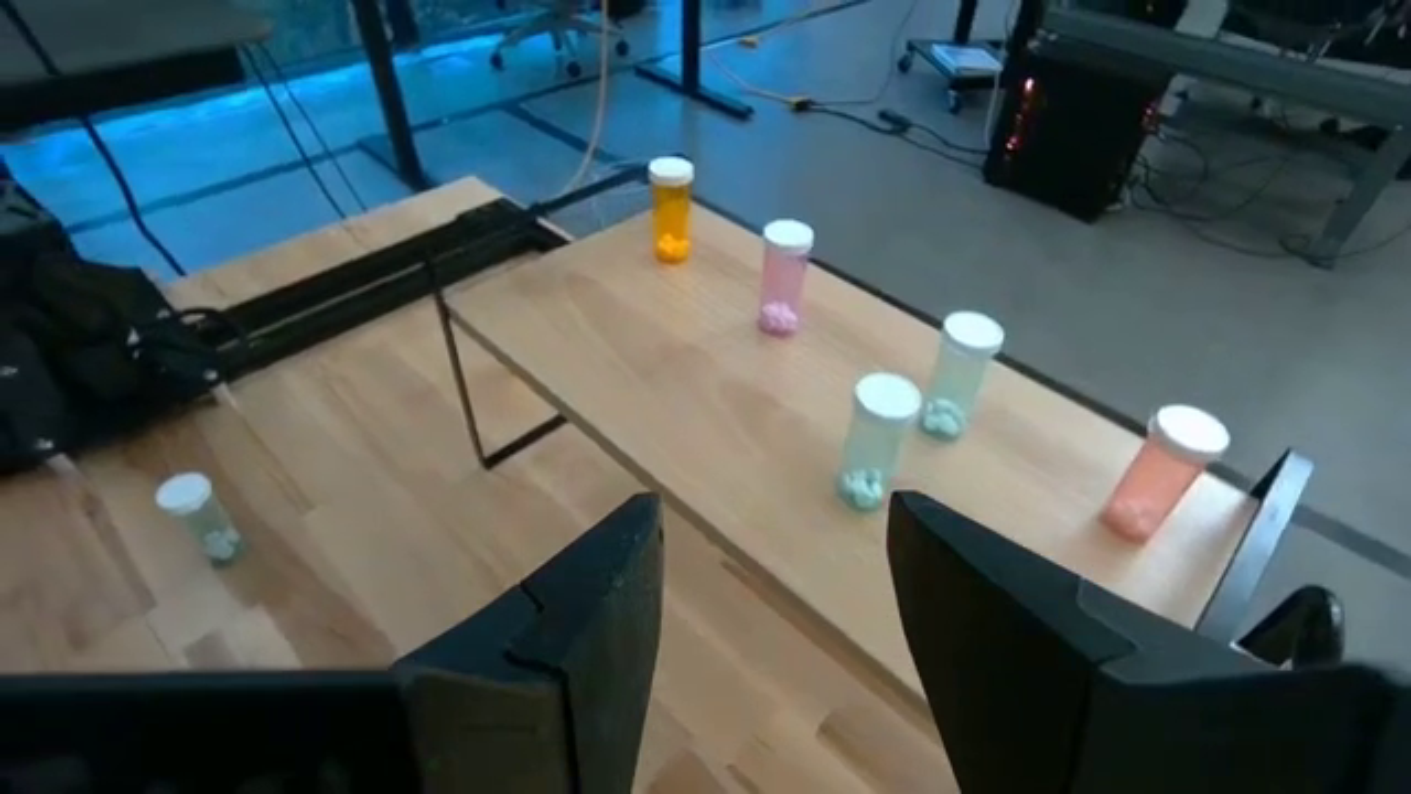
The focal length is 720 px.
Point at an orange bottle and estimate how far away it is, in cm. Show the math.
Position in the image: (673, 210)
Edges: (671, 157), (671, 263)
Size in the image = 263 - 157 = 106 px
True size ≈ 6.6 cm
Distance from the camera = focal length · true size / size in the image = 720 · 6.6 / 106 = 44.8 cm
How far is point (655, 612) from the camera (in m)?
0.095
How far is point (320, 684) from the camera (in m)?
0.035
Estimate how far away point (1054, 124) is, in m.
2.539
